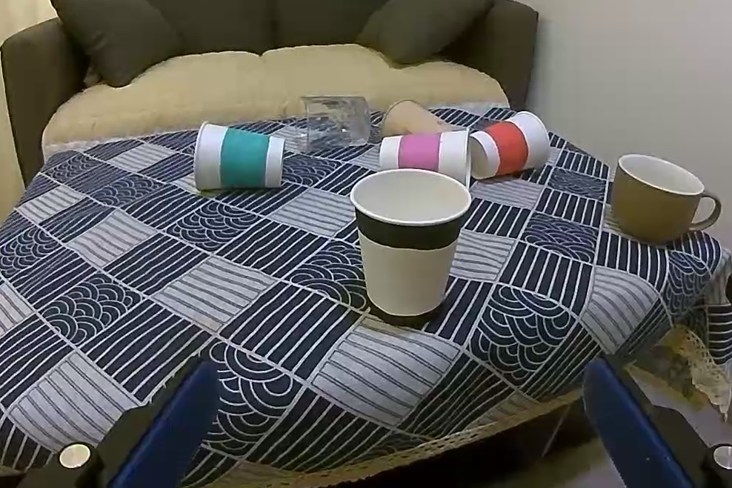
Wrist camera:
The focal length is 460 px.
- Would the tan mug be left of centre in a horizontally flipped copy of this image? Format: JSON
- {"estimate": "yes"}
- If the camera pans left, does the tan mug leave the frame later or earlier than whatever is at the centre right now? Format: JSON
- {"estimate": "earlier"}
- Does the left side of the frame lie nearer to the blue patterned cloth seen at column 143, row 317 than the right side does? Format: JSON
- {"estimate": "yes"}
